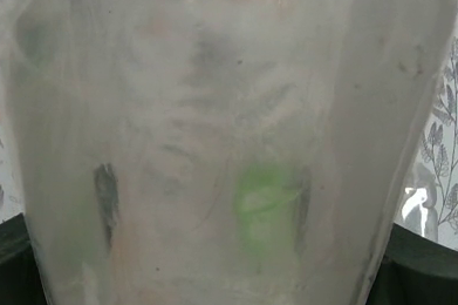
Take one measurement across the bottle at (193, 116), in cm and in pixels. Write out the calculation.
Physical size ≈ 28.0 cm
Edge pixels: (5, 116), (426, 116)
Size in pixels = 426 - 5 = 421 px
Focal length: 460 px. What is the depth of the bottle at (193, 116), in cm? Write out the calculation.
Depth = focal length · physical size / size in pixels = 460 · 28.0 / 421 = 30.6 cm
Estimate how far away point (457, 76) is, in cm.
25.4
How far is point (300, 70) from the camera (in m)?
0.276
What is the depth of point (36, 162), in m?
0.328
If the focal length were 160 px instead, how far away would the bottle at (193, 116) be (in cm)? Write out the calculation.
Depth = focal length · physical size / size in pixels = 160 · 28.0 / 421 = 10.6 cm
